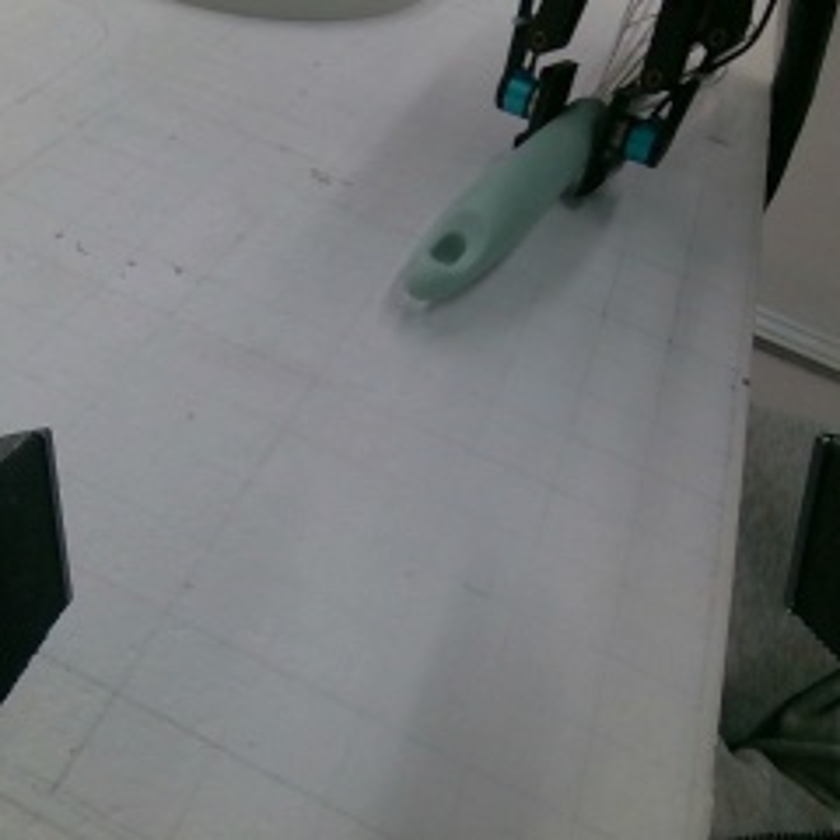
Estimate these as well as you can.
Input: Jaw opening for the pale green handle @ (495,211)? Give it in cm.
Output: 2.3
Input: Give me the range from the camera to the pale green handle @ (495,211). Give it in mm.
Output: 251
